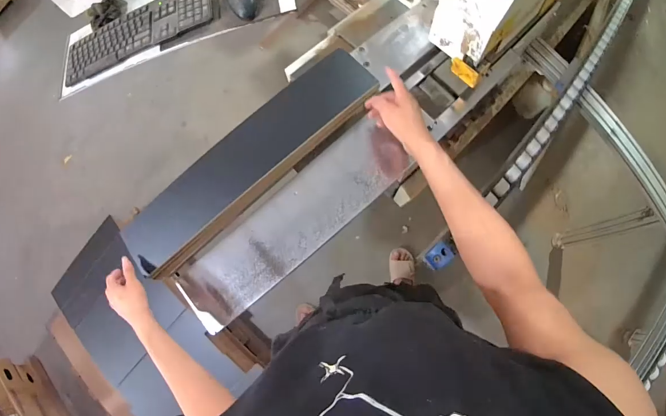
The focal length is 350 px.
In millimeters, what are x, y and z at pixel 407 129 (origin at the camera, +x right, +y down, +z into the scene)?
(111, -115, 505)

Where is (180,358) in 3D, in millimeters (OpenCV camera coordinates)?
(-222, 229, 454)

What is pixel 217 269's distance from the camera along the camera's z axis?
0.649 m

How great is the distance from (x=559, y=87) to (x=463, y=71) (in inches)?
16.04

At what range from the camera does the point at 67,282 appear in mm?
1265

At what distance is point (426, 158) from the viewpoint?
0.498 metres

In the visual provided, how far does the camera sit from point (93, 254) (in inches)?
49.78

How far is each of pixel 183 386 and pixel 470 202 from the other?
0.484 m

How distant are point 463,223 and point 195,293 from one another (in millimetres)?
507

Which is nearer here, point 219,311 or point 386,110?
point 386,110

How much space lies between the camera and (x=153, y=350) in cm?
45.3

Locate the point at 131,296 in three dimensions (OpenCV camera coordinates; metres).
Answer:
(-0.325, 0.151, 0.495)

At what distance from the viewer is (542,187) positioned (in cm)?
154.1

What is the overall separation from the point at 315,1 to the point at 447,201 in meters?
1.643

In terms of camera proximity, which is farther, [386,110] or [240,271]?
[240,271]

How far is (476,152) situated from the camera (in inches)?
71.86

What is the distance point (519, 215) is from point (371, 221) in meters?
0.769

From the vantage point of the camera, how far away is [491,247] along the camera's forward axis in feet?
1.368

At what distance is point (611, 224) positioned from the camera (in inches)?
50.47

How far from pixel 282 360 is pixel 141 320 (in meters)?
0.258
